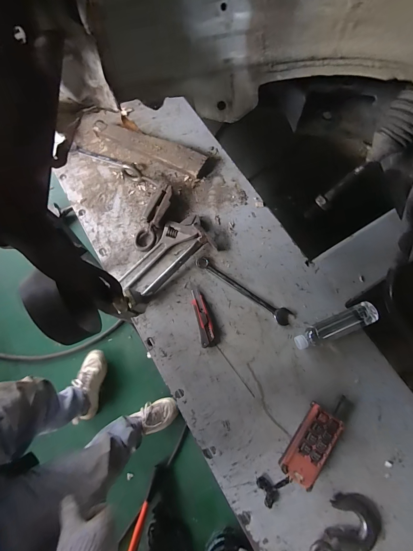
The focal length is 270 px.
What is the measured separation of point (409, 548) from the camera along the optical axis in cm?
57.3

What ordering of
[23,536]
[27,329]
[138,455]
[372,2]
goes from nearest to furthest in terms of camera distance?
1. [372,2]
2. [23,536]
3. [138,455]
4. [27,329]

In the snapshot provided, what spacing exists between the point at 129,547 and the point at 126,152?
1.35 metres

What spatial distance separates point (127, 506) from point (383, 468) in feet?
3.06

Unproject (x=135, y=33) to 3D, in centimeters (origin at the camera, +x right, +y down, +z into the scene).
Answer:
(-10.1, -34.6, 38.1)

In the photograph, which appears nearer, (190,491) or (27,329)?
(190,491)

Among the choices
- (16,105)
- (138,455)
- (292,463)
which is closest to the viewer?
(16,105)

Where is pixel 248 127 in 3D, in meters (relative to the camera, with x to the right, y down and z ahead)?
(0.210, -0.742, 1.336)

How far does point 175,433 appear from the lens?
1.15 metres

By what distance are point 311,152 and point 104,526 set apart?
59.33 inches

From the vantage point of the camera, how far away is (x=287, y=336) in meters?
0.69

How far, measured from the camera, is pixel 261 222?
0.79 m

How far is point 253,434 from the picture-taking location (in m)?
0.64

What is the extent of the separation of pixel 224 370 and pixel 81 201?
651 millimetres

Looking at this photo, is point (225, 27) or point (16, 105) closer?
point (16, 105)

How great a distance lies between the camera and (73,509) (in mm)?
441

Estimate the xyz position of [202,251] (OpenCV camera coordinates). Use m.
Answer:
(-0.012, -0.070, 0.761)

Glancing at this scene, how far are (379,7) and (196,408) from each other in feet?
2.43

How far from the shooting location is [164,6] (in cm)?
35.1

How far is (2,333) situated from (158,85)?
1.39 metres

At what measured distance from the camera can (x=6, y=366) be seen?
1166 millimetres

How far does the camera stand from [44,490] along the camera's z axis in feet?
1.59

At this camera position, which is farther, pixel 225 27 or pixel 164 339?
pixel 164 339
